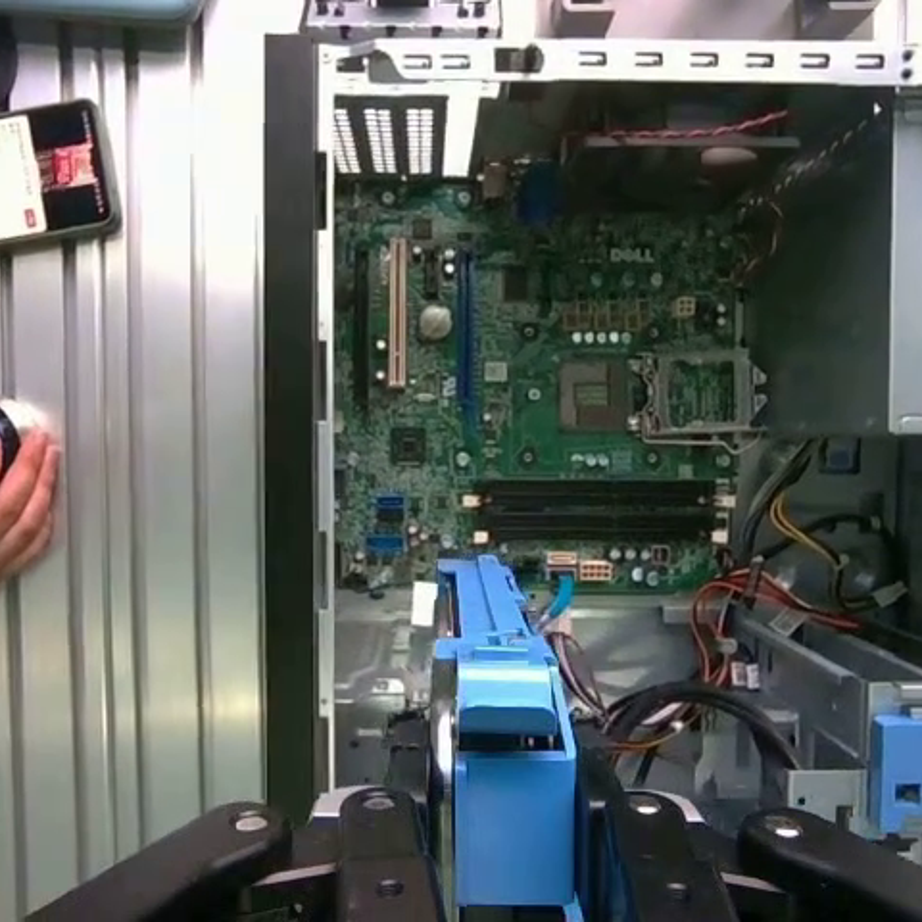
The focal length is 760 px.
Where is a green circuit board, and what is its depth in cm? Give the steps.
Pixel: (506, 350)
Endpoints: (535, 581), (547, 227)
Size in pixels = sqrt((547 - 535)**2 + (581 - 227)**2) = 354 px
True size ~ 21.3 cm
Depth = focal length * true size / size in pixels = 760 * 21.3 / 354 = 45.7 cm
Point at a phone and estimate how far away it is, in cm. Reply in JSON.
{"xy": [16, 177], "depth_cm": 45.7}
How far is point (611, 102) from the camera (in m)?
0.310
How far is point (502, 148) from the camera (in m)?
0.404
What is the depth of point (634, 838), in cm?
10.0
